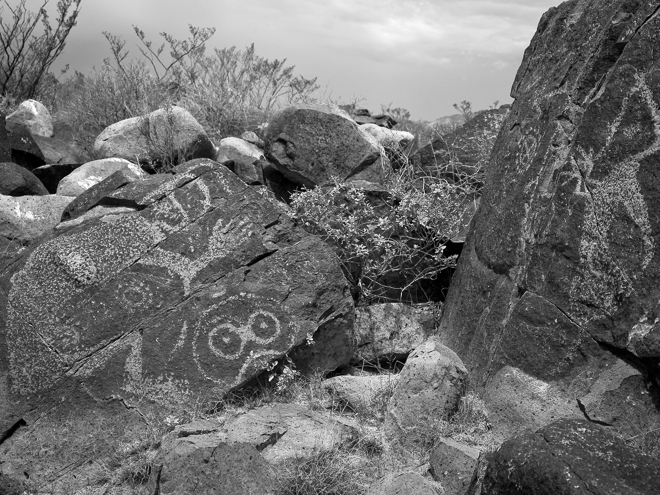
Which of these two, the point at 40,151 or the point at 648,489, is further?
the point at 40,151

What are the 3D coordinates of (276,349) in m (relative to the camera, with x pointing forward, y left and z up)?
(3.71, 0.32, -0.61)

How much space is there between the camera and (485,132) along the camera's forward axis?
6.12m

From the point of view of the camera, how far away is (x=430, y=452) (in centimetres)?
323

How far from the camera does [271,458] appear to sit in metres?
3.09

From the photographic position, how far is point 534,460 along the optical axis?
228 cm

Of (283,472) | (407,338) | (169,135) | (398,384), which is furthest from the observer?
(169,135)

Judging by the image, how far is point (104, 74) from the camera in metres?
9.50

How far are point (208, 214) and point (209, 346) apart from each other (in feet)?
2.66

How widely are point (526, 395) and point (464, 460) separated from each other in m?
0.63

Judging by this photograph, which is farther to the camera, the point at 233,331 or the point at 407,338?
the point at 407,338

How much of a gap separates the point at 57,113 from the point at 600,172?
9028 millimetres

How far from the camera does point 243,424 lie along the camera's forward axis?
3297 mm

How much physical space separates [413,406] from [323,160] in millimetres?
2856

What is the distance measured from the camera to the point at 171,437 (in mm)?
3105

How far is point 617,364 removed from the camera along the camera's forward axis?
3209 mm

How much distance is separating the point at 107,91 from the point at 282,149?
4776 millimetres

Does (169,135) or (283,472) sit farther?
(169,135)

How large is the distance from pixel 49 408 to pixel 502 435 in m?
2.49

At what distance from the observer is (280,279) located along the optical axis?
12.5 ft

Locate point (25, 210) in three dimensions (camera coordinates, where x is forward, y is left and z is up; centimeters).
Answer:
(547, 265, 33)

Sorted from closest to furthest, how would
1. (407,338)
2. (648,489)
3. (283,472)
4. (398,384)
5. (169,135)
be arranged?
(648,489), (283,472), (398,384), (407,338), (169,135)

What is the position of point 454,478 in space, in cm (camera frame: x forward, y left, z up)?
(295, -60, -110)
